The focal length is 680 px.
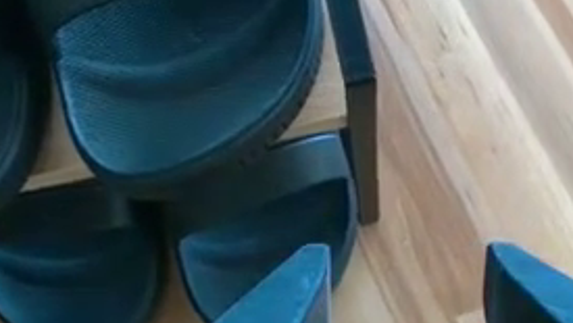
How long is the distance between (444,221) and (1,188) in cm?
23.8

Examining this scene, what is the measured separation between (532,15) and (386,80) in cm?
10.5

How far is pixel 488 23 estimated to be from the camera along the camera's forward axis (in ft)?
1.38

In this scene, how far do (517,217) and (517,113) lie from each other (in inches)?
2.59

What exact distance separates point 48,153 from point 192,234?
112mm

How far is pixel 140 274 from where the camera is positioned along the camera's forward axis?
0.37 meters

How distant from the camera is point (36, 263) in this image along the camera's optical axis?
37.6cm

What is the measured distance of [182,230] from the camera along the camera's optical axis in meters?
0.35

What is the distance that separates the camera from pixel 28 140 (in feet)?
0.81

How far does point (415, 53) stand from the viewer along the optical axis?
419 mm

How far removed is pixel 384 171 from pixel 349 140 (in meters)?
0.13

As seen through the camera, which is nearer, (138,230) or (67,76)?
(67,76)

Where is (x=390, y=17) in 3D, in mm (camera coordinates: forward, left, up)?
(429, -68, 93)

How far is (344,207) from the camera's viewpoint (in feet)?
1.20

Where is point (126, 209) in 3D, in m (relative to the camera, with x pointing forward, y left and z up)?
(0.361, 0.083, -0.025)

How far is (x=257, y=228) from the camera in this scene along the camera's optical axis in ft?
1.22

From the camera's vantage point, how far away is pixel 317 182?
0.37m

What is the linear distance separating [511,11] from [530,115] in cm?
7.4

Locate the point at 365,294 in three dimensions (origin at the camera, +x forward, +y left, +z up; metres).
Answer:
(0.372, -0.045, -0.074)

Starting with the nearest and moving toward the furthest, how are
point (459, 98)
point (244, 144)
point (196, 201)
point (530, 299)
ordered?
point (530, 299), point (244, 144), point (196, 201), point (459, 98)

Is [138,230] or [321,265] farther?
[138,230]

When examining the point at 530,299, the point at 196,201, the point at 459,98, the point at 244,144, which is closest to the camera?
the point at 530,299
